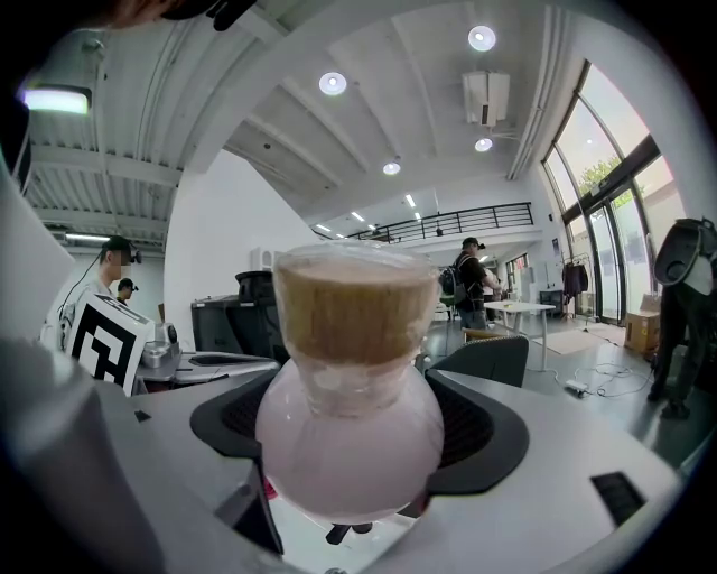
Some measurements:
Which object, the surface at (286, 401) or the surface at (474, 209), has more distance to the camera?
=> surface at (474, 209)
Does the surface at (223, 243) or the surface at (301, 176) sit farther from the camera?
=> surface at (301, 176)
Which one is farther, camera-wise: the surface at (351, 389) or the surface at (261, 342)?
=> surface at (261, 342)
